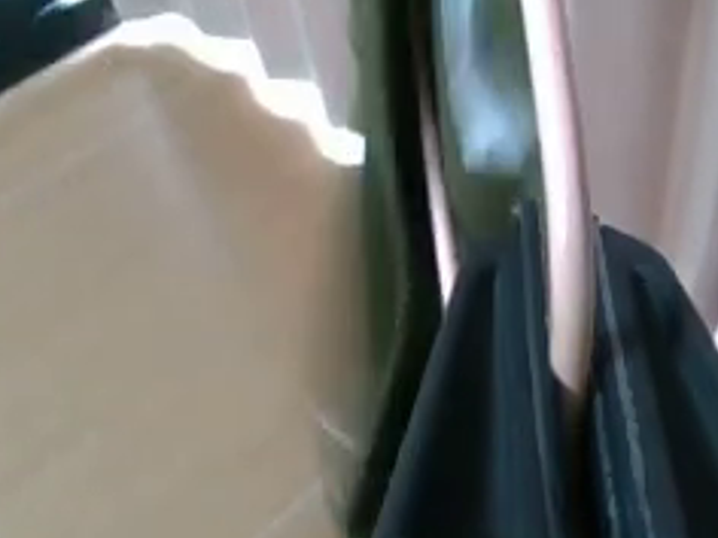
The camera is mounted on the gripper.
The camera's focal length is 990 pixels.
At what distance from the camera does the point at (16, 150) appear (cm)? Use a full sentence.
The point at (16, 150) has a depth from the camera of 178.2 centimeters.
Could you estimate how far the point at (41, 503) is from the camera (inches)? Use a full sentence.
The distance between the lens and the point at (41, 503) is 51.1 inches.
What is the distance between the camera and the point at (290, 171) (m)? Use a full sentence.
Measured from the camera, the point at (290, 171) is 1.593 meters away.
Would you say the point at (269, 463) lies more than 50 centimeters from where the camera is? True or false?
True
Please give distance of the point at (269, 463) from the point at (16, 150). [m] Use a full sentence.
The distance of the point at (269, 463) from the point at (16, 150) is about 0.832 meters.
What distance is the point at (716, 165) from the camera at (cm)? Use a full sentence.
The point at (716, 165) lies at roughly 100.7 centimeters from the camera.
